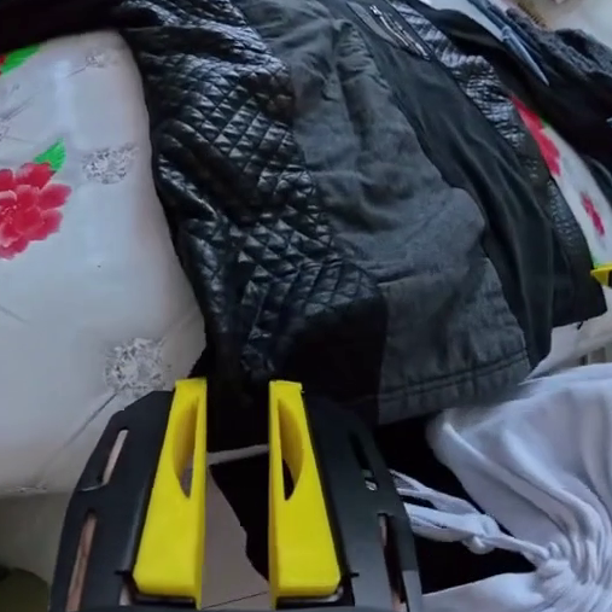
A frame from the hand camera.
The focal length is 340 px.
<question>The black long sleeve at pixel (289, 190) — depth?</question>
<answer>9.0 inches</answer>
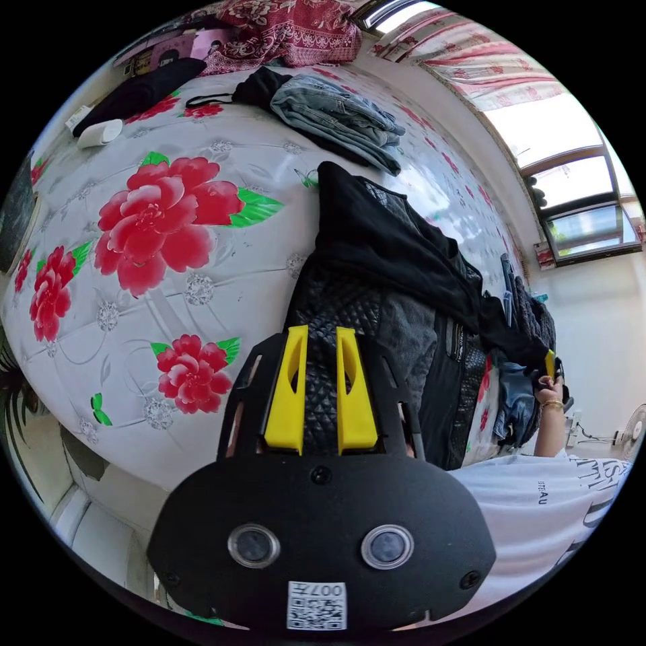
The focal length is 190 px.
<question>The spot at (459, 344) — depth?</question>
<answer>14.4 inches</answer>
